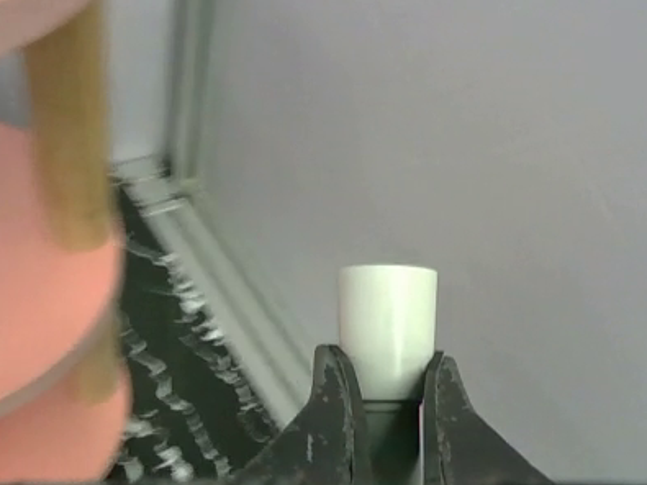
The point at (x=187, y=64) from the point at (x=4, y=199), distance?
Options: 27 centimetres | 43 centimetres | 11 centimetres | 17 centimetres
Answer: 27 centimetres
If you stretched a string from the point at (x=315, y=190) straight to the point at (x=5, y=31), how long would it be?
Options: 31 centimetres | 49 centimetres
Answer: 31 centimetres
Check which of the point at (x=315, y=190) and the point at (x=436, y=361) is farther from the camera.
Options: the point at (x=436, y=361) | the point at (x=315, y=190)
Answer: the point at (x=315, y=190)
